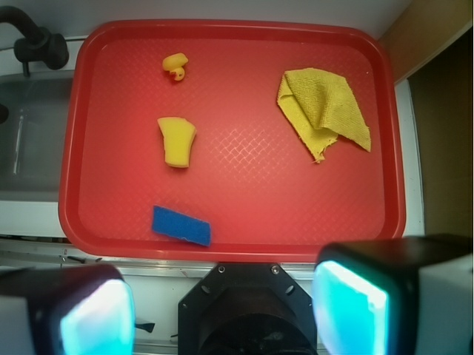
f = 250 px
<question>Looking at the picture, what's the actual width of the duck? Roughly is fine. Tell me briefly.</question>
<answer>The real width of the duck is roughly 26 millimeters.</answer>
